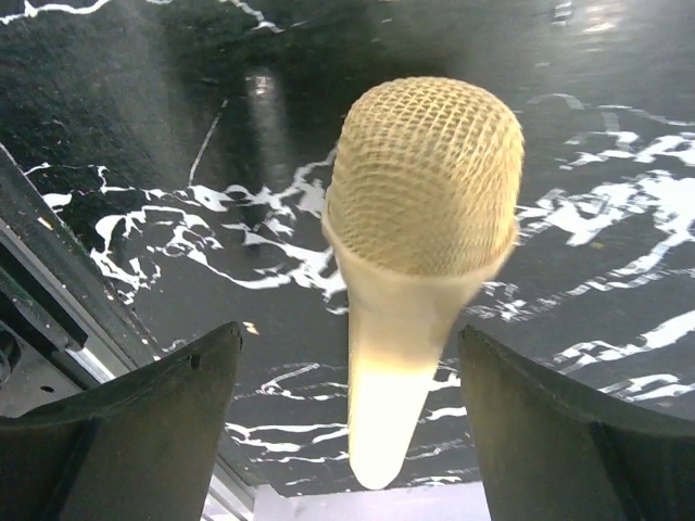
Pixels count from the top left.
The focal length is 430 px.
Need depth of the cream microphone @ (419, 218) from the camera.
9.6 centimetres.
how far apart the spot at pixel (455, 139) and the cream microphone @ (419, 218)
1.8 centimetres.
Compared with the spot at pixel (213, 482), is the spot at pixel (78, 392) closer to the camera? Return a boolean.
True
